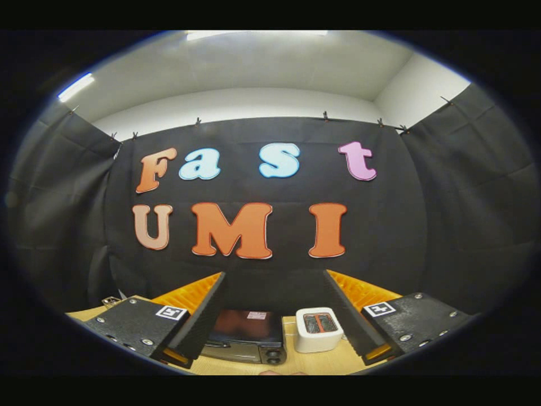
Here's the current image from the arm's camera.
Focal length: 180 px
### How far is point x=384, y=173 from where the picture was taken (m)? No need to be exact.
0.99

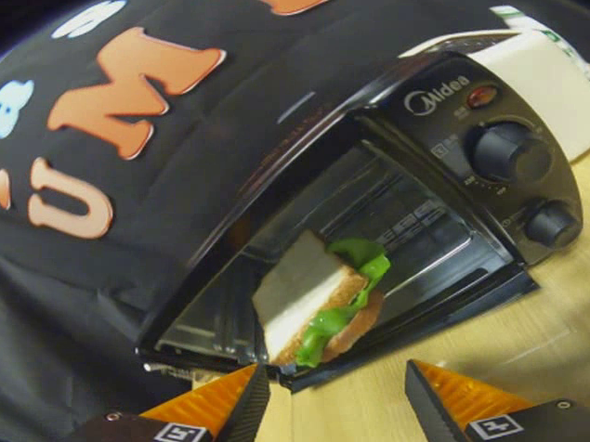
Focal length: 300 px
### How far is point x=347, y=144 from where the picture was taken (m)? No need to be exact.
0.13

